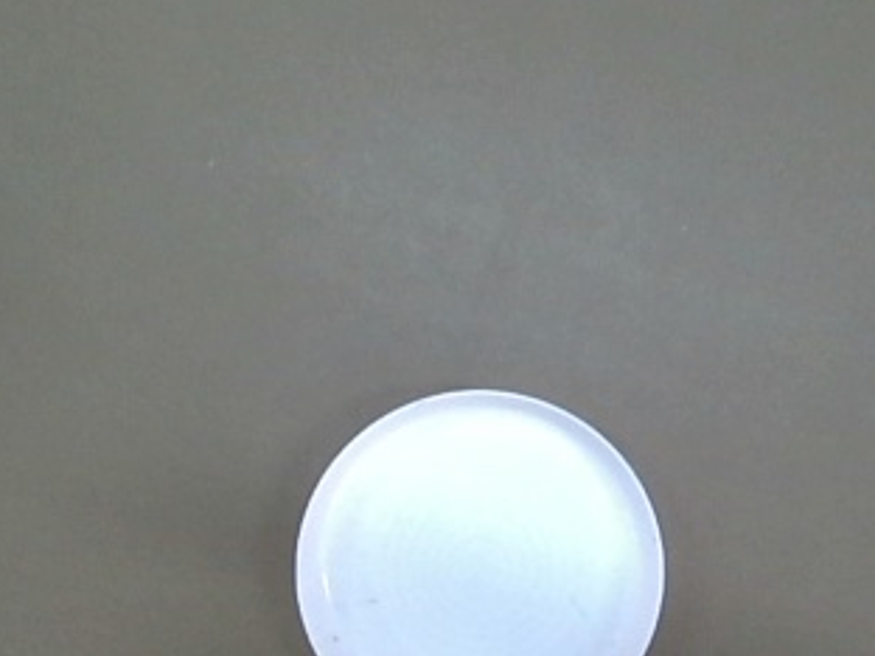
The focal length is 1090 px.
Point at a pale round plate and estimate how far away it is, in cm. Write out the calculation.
Location: (480, 548)
Edges: (298, 573), (663, 573)
Span in pixels = 663 - 298 = 365 px
Actual span ~ 18.6 cm
Depth = focal length * actual span / span in pixels = 1090 * 18.6 / 365 = 55.5 cm
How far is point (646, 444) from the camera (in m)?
0.557
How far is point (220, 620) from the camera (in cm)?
57.1
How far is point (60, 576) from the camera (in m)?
0.571
